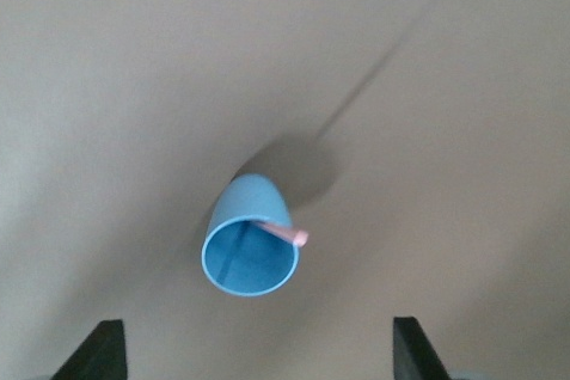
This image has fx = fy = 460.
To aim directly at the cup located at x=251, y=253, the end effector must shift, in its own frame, down.
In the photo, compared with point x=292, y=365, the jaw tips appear higher.
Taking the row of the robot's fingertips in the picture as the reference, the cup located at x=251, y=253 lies above it.
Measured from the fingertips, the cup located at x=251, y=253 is 26.9 cm away.
